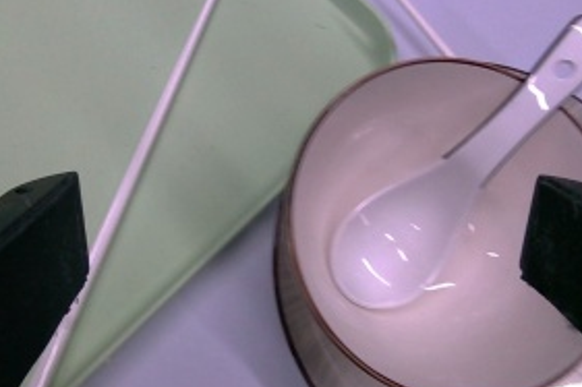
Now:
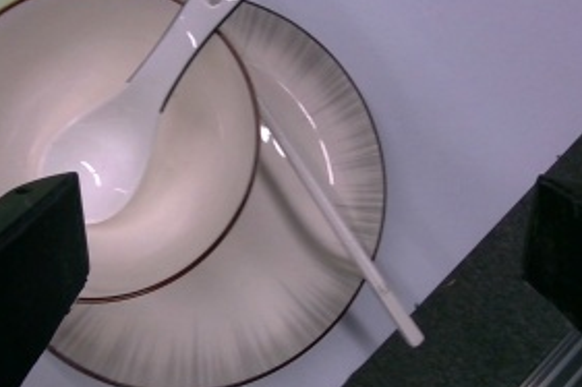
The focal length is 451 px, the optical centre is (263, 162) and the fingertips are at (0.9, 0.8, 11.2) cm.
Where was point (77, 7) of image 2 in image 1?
[404, 85]
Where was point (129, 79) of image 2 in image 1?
[447, 155]
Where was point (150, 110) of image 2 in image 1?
[469, 186]
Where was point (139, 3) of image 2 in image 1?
[466, 77]
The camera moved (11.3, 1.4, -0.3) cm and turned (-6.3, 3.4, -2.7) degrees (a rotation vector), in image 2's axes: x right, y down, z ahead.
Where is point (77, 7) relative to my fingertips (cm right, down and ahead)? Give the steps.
Same point in image 1: (404, 85)
Lens distortion: small
With the camera's turn undone = (404, 85) rotated by (6.3, -3.4, 2.7) degrees = (383, 41)
Disparity in x = 383 - 77 = 306 px
Pixels from centre = 383 - 263 = 120 px
Depth = (focal length * move right - pixels from centre * move ahead) / disparity = (451 * 11.3 - 120 * (-0.3)) / 306 = (5096.3 - (-36)) / 306 = 5132.3 / 306 = 16.8 cm
Right of the camera = (x - centre x) * depth / focal length = (77 - 263) * 16.8 / 451 = -6.9 cm
Down from the camera = (y - centre y) * depth / focal length = (7 - 162) * 16.8 / 451 = -5.8 cm
Offset = (right, down, depth) - fingertips = (-6.9, -5.8, 16.8) - (0.9, 0.8, 11.2) = (-7.8, -6.6, 5.6) cm
Is that point where the fingertips would close? no
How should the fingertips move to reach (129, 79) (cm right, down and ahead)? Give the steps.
Same point in image 1: (447, 155)
Lens distortion: small
With the camera's turn undone = (447, 155) rotated by (6.3, -3.4, 2.7) degrees = (419, 114)
Disparity in x = 419 - 129 = 290 px
Pixels from centre = 419 - 263 = 156 px
Depth = (focal length * move right - pixels from centre * move ahead) / disparity = (451 * 11.3 - 156 * (-0.3)) / 290 = (5096.3 - (-46.8)) / 290 = 5143.1 / 290 = 17.7 cm
Right of the camera = (x - centre x) * depth / focal length = (129 - 263) * 17.7 / 451 = -5.3 cm
Down from the camera = (y - centre y) * depth / focal length = (79 - 162) * 17.7 / 451 = -3.3 cm
Offset = (right, down, depth) - fingertips = (-5.3, -3.3, 17.7) - (0.9, 0.8, 11.2) = (-6.2, -4.1, 6.5) cm
Is that point where the fingertips would close? no
